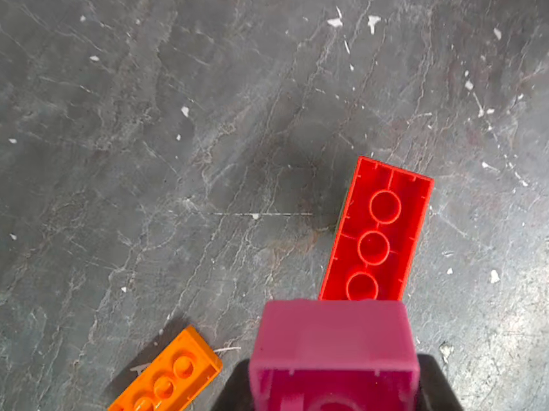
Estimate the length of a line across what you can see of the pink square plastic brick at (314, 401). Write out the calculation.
Physical size ≈ 2.8 cm
Edge pixels: (254, 401), (414, 403)
Size in pixels = √((414 − 254)² + (403 − 401)²) = 160 px
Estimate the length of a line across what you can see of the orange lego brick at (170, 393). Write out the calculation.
Physical size ≈ 3.2 cm
Edge pixels: (145, 369), (185, 407)
Size in pixels = √((185 − 145)² + (407 − 369)²) = 55 px
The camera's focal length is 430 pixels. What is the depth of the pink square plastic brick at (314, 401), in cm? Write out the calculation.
Distance from the camera = focal length × physical size ÷ size in pixels = 430 × 2.8 ÷ 160 = 7.5 cm
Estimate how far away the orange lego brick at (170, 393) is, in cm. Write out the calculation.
Distance from the camera = focal length × physical size ÷ size in pixels = 430 × 3.2 ÷ 55 = 25.0 cm
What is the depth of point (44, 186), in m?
0.278
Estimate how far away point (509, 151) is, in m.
0.270
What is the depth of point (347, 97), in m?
0.276
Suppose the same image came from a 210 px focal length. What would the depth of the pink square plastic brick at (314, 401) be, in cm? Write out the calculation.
Distance from the camera = focal length × physical size ÷ size in pixels = 210 × 2.8 ÷ 160 = 3.7 cm
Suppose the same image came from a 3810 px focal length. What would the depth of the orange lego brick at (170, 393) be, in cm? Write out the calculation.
Distance from the camera = focal length × physical size ÷ size in pixels = 3810 × 3.2 ÷ 55 = 221.7 cm
